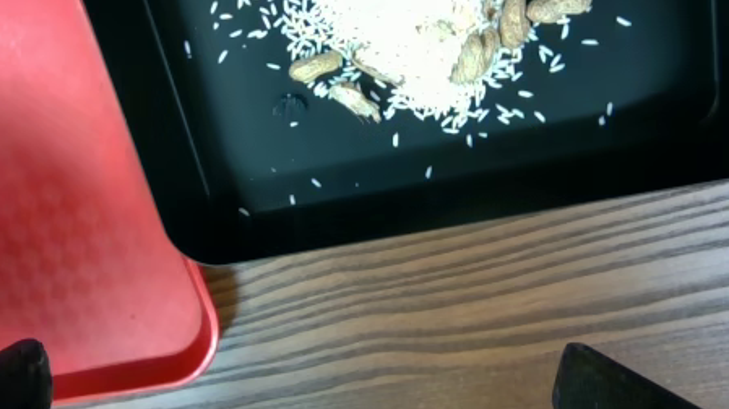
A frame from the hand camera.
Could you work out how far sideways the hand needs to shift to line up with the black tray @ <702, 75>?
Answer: right 6.9 inches
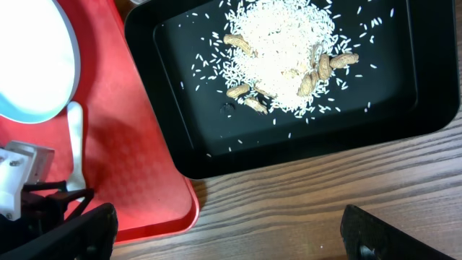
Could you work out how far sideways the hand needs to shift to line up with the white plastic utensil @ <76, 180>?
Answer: left 8.8 inches
